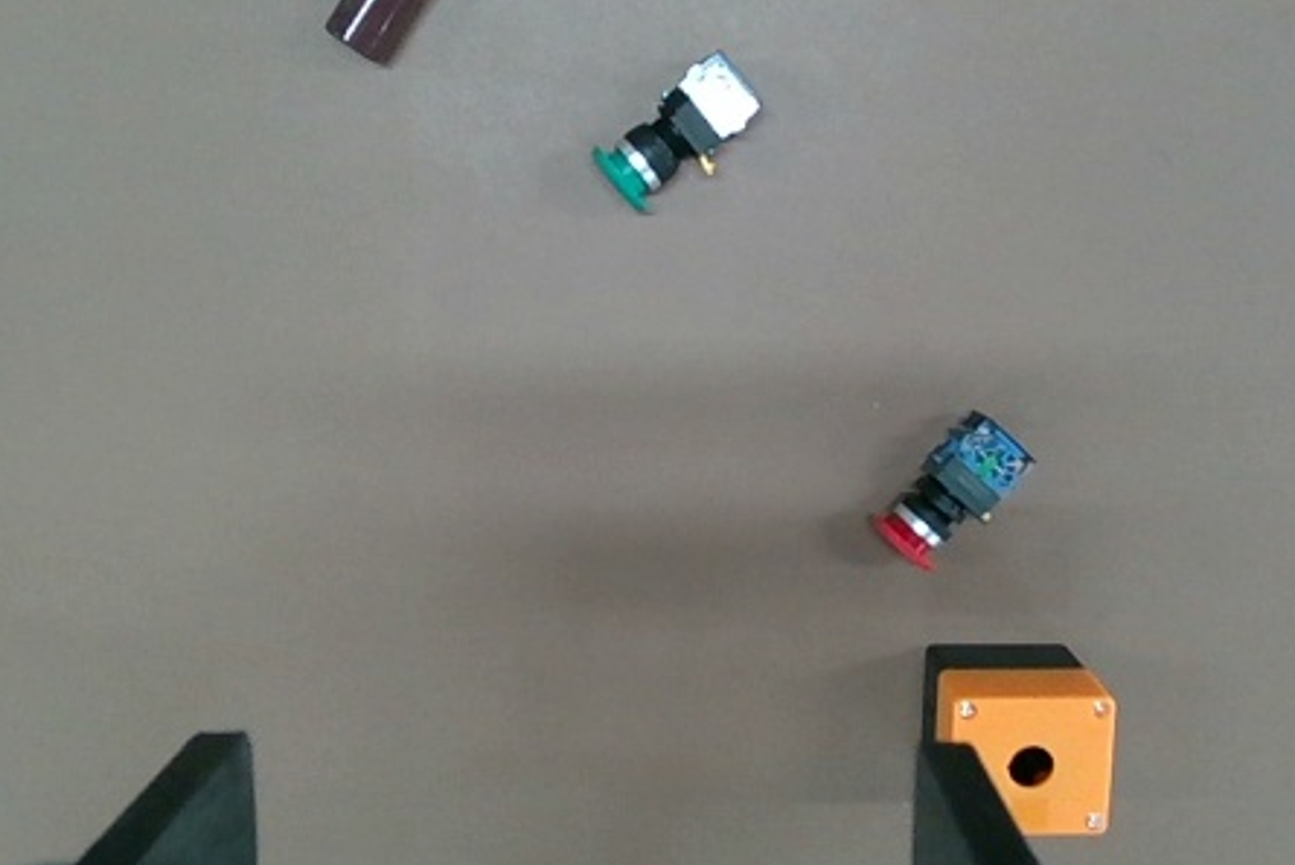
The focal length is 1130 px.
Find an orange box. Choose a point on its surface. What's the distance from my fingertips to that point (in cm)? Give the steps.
Where the fingertips would meet: pixel (593, 764), depth ≈ 16.4 cm
Orange box: pixel (1025, 706), depth ≈ 52.9 cm
Ahead = object depth - fingertip depth = 52.9 - 16.4 = 36.5 cm
Right of the fingertips ≈ 18.0 cm
Down from the fingertips ≈ 10.6 cm
Total distance = √(ahead² + right² + down²) = √(36.5² + 18.0² + 10.6²) = 42.1 cm
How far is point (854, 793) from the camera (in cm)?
60.3
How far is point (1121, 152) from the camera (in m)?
0.548
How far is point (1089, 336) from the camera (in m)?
0.563
